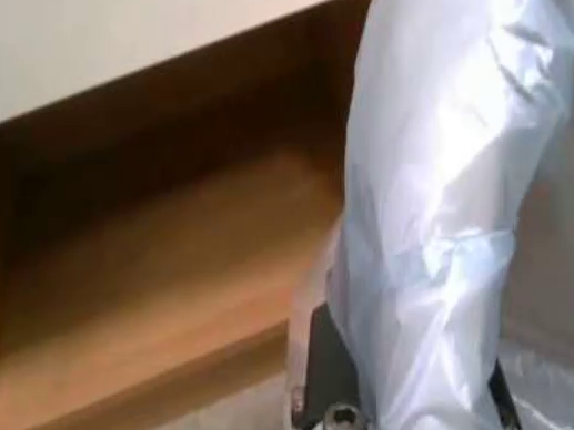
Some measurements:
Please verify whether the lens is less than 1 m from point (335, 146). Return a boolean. true
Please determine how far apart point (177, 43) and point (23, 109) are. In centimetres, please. 8.6 cm
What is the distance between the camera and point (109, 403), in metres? 0.475 m
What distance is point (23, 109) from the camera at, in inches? 12.3 in
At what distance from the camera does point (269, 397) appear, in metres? 0.519 m
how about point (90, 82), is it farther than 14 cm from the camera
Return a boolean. true
